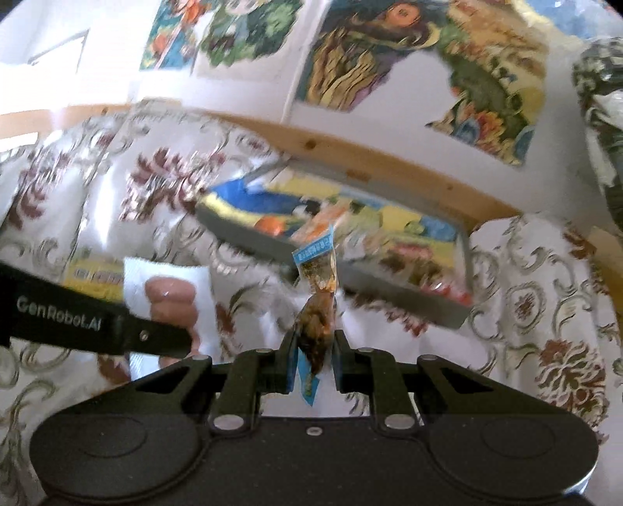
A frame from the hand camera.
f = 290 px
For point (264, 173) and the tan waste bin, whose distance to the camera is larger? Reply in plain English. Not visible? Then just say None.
None

Locate the blue-edged brown snack pouch and estimate the distance from the camera (inches). Not visible? Then just say None.
(317, 311), 5.4 inches

How far from the camera would you say point (209, 435) is? Reply in plain English.
Roughly 2.0 inches.

